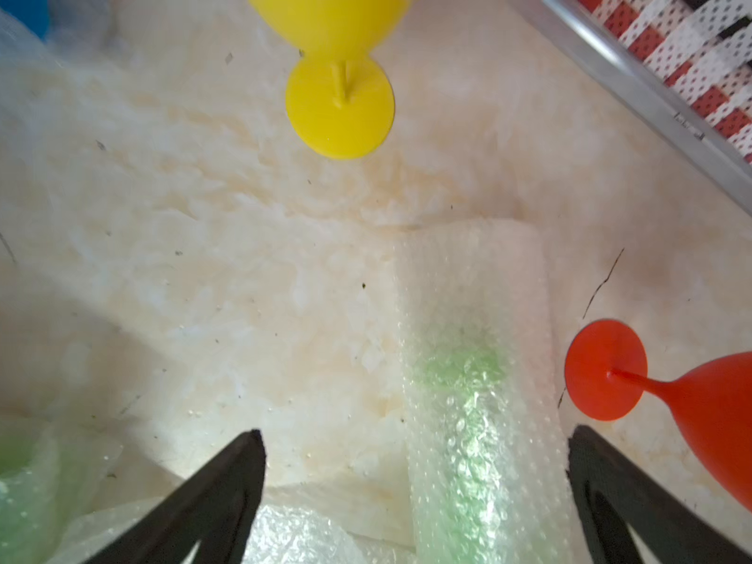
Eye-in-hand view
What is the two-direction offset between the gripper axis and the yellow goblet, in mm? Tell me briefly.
Adjust 52mm to the left and 93mm up.
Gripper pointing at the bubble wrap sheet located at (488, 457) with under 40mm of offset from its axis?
nope
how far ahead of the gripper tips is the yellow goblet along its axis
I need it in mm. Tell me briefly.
Close to 189mm.
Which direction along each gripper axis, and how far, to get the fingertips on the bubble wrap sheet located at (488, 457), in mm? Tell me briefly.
Move the gripper 37mm to the right, 56mm down and 41mm forward.
